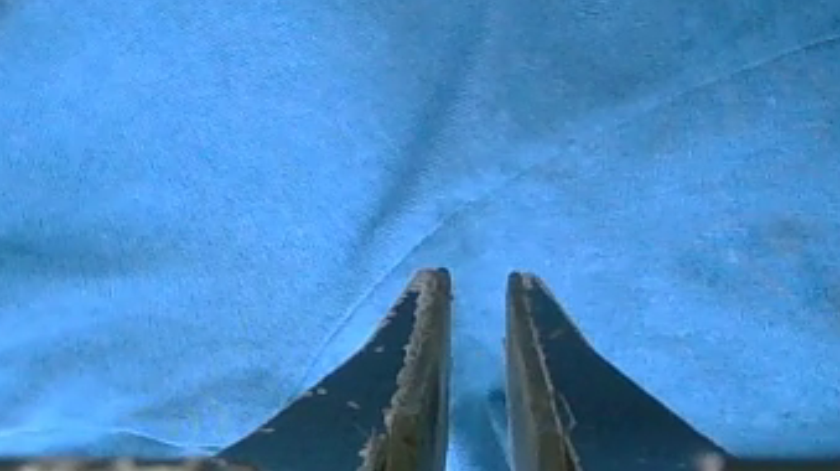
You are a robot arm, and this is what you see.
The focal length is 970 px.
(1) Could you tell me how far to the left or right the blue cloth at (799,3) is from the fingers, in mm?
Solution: Roughly 51 mm to the right.
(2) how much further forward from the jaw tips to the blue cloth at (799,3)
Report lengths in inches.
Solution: Around 1.4 in to go.
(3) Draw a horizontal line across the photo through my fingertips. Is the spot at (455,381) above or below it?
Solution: In the photo, the spot at (455,381) is below the fingertips.
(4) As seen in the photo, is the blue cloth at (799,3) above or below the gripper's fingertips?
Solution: The blue cloth at (799,3) appears above the gripper's fingertips in the photo.
